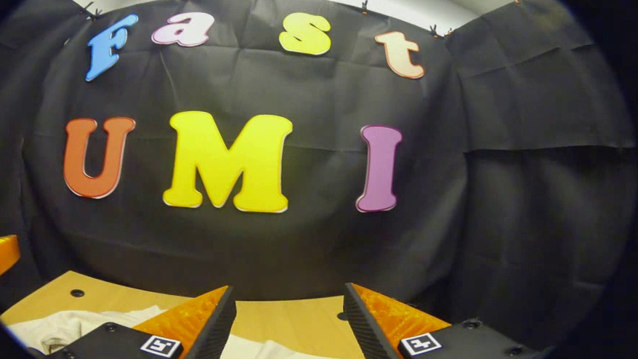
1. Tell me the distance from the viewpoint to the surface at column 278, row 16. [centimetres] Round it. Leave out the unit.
83
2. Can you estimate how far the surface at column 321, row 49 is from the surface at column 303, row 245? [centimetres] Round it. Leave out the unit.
88
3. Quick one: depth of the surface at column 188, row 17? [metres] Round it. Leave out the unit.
0.66
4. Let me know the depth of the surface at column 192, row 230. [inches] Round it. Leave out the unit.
23
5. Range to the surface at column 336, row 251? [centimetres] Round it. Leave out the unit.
74
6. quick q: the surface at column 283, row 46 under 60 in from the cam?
yes
